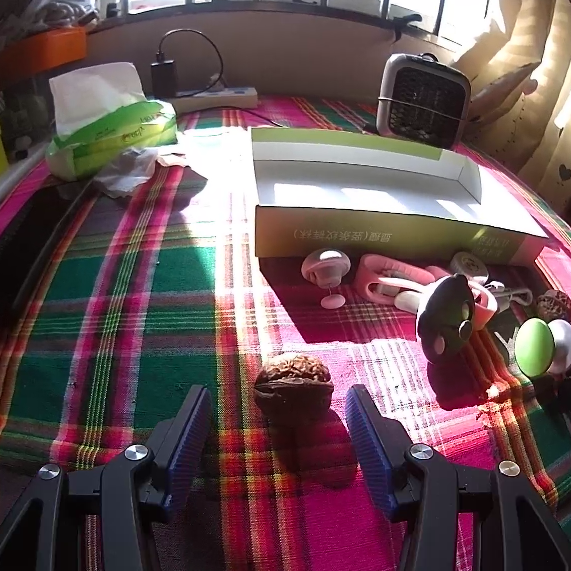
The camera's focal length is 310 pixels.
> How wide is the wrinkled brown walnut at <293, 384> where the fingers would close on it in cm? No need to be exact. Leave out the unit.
3
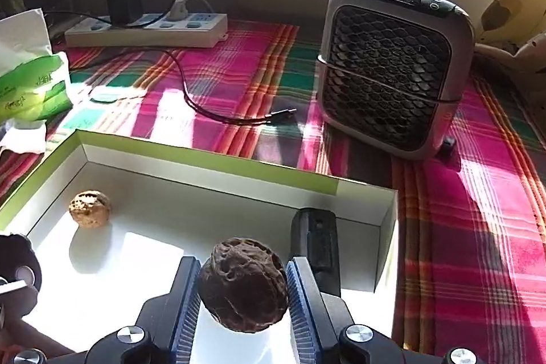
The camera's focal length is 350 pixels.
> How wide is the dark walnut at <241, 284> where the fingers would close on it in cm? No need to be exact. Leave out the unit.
3
